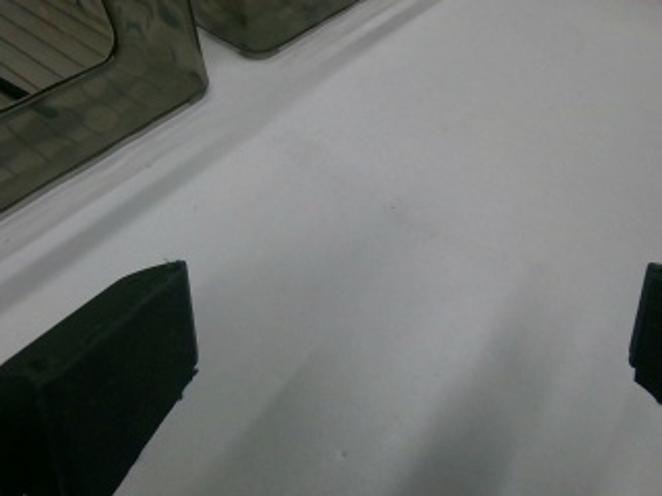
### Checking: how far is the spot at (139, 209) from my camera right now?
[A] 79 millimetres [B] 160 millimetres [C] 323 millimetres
[B]

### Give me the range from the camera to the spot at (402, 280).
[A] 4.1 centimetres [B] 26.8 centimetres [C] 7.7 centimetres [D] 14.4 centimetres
[D]

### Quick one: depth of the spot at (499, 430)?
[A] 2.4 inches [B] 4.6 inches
[B]

